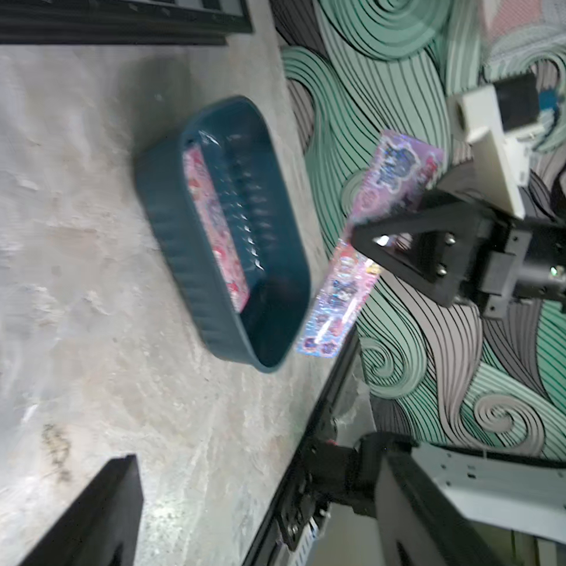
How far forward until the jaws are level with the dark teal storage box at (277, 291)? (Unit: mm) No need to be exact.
349 mm
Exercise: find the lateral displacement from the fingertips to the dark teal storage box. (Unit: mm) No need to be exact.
21 mm right
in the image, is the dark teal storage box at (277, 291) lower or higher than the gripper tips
higher
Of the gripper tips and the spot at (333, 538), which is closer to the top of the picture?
the gripper tips
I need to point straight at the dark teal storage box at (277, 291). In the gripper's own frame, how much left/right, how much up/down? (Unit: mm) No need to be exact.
21 mm right / 177 mm down
